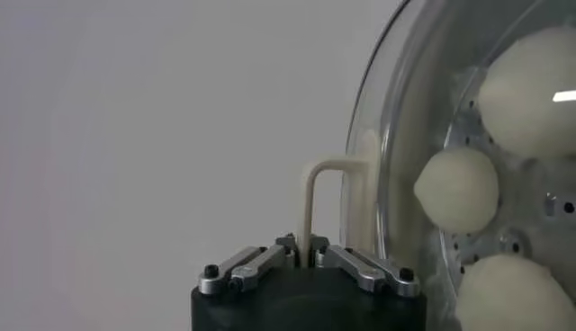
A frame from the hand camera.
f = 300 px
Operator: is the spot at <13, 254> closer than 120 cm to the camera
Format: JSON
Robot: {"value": true}
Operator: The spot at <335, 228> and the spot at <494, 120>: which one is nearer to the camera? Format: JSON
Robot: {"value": "spot at <494, 120>"}
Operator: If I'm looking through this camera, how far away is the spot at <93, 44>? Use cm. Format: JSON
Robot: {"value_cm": 48.3}
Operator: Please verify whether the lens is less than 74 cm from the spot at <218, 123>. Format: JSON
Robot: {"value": true}
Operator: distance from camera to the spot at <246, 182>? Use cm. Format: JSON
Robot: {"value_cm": 52.2}
